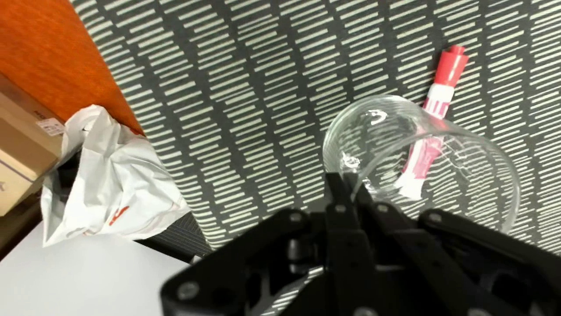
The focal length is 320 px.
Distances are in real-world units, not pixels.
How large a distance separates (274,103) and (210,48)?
2.36 inches

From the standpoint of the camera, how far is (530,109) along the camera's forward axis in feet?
0.881

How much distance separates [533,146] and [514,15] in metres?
0.117

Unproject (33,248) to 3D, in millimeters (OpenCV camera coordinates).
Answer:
(-556, 200, 718)

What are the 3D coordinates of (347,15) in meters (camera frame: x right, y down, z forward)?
(0.045, -0.101, 0.226)

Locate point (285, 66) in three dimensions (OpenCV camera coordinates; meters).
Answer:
(0.002, -0.068, 0.236)

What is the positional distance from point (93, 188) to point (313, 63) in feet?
1.864

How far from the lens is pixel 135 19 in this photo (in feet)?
0.698

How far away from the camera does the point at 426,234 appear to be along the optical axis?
0.336ft

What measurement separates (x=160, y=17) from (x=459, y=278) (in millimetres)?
221

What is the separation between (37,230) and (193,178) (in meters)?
0.706

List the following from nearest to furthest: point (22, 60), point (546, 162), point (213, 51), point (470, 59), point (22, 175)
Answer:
point (213, 51) < point (470, 59) < point (546, 162) < point (22, 175) < point (22, 60)

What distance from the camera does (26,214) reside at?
0.770 metres

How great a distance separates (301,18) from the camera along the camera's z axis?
0.735ft

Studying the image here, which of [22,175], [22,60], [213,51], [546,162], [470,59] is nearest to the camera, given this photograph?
[213,51]

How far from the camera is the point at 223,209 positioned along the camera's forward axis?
0.918 ft

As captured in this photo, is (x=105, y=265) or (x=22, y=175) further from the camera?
(x=105, y=265)

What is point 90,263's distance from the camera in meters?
0.762

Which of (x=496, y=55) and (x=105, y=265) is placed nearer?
(x=496, y=55)

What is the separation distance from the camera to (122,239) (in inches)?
33.62

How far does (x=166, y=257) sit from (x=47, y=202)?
323 mm

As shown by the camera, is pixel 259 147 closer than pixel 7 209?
Yes

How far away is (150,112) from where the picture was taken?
0.241 m
